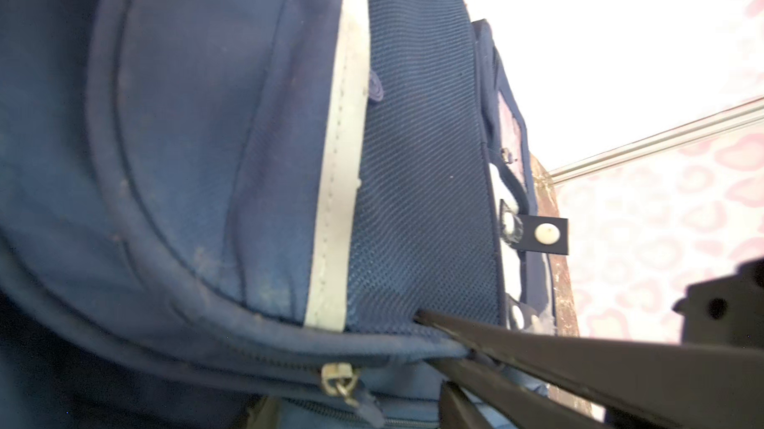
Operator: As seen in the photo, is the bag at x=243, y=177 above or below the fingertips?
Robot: In the photo, the bag at x=243, y=177 is above the fingertips.
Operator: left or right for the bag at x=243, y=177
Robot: Relative to the gripper, the bag at x=243, y=177 is on the left.
